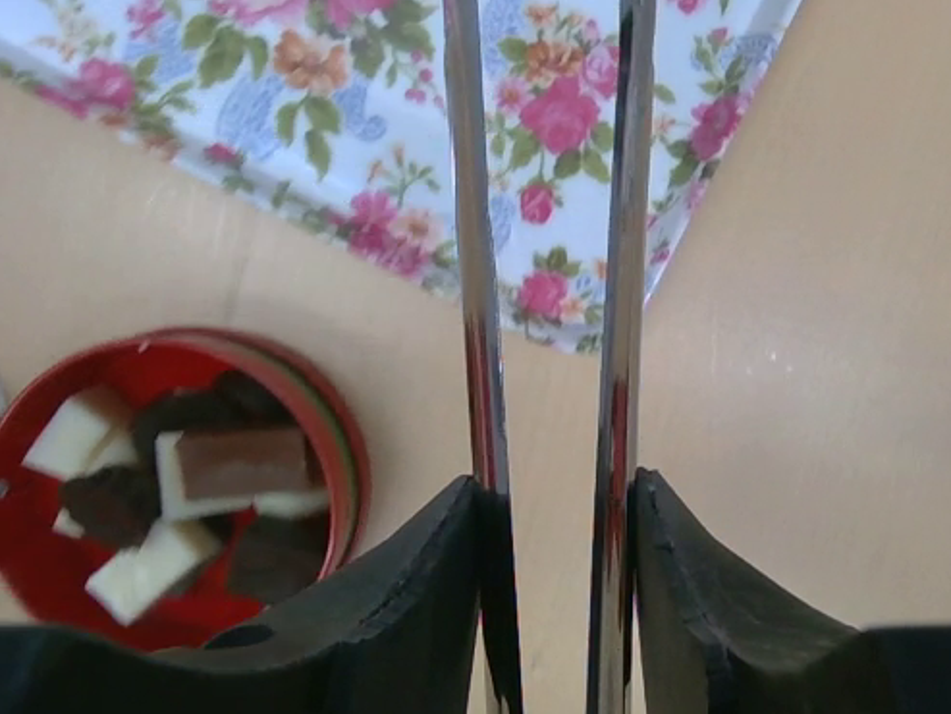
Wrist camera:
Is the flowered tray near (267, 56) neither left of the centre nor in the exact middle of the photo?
no
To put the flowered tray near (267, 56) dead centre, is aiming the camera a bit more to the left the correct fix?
yes
